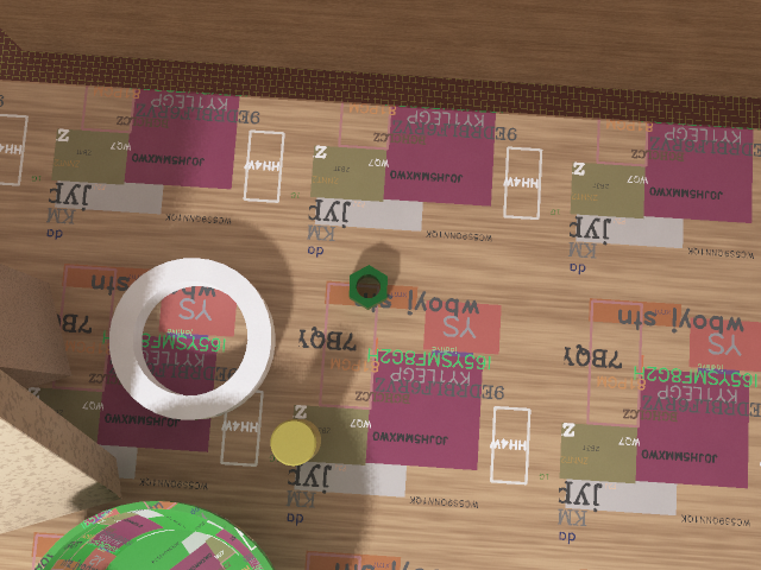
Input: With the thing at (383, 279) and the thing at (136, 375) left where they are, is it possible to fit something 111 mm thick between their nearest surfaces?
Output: no
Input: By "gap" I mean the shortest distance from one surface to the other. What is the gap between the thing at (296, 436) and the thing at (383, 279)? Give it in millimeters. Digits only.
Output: 85
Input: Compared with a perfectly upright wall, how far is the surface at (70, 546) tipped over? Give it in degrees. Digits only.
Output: 9
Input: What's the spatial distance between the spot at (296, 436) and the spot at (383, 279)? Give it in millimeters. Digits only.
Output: 123
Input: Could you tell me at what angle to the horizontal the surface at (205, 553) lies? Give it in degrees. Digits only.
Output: 0
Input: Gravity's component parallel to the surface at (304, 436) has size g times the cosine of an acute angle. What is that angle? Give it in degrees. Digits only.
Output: 90
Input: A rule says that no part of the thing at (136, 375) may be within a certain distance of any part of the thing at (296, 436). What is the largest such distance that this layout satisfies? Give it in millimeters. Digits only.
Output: 30
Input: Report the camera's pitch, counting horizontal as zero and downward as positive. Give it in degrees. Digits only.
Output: 82
